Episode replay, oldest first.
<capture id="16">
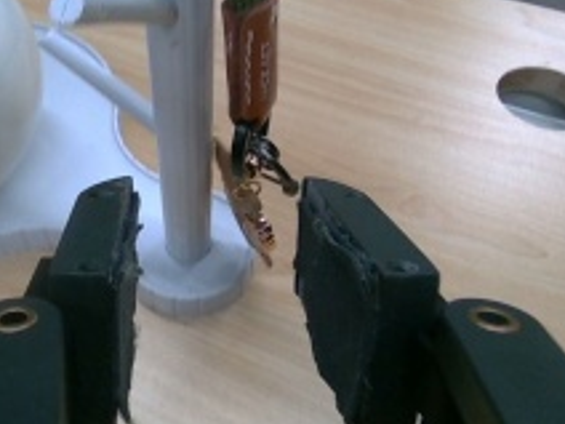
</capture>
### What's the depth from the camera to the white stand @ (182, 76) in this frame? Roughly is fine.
16 cm

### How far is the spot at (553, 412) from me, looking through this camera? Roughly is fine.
6 cm

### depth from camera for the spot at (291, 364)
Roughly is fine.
24 cm

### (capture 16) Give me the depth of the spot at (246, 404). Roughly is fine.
22 cm

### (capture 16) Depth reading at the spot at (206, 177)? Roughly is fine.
21 cm

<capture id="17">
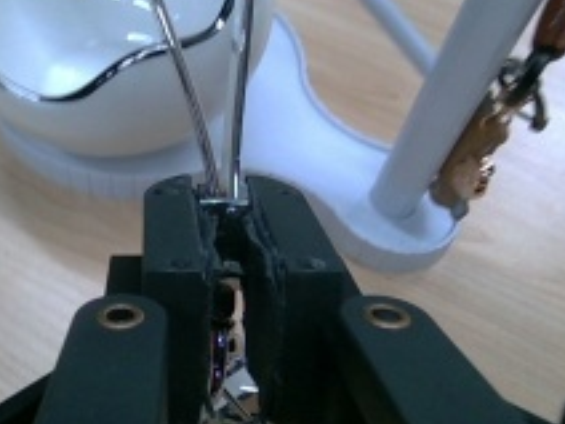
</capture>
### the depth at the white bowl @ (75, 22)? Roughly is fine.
26 cm

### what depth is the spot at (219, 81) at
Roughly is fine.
21 cm

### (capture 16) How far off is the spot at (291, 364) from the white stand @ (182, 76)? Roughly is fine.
13 cm

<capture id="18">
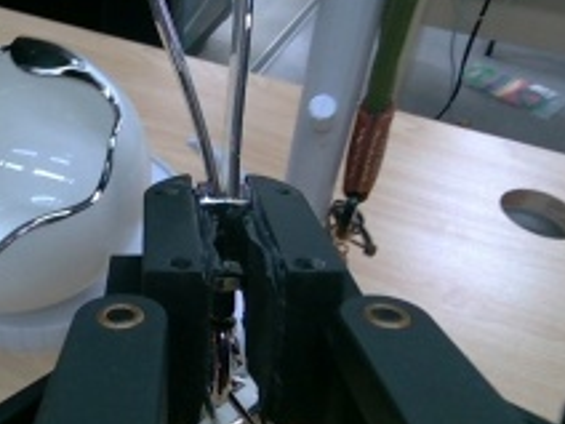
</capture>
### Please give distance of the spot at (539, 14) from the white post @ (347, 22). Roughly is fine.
136 cm

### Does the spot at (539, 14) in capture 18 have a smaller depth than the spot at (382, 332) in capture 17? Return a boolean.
false

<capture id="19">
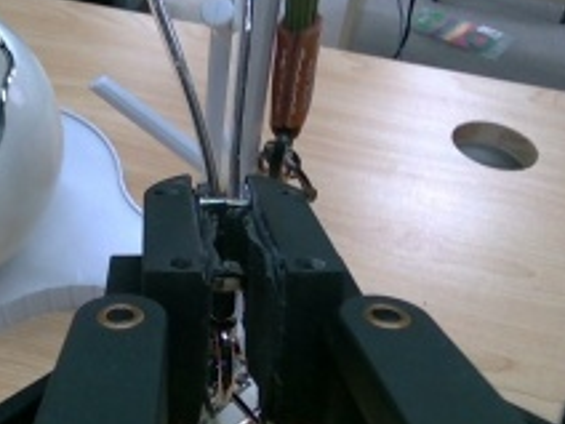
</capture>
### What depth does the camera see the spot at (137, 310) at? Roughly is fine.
7 cm

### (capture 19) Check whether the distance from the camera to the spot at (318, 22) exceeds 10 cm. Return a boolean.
true

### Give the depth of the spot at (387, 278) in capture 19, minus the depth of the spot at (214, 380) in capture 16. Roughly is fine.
6 cm

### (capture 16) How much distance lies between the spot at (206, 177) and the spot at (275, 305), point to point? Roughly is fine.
7 cm

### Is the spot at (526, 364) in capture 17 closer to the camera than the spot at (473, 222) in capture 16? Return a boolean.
true

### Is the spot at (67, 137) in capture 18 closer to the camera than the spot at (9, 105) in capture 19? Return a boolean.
false

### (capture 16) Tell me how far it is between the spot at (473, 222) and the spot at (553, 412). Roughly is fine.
23 cm

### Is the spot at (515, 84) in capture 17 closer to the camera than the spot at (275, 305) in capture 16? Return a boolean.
true

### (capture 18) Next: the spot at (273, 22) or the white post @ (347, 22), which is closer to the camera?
the white post @ (347, 22)

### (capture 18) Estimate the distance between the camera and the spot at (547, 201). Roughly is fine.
43 cm

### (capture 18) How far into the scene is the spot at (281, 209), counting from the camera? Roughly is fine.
10 cm

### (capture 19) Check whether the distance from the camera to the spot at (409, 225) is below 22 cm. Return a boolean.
false

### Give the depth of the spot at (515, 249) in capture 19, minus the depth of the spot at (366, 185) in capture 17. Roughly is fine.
5 cm

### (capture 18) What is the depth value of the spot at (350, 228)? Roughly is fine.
24 cm

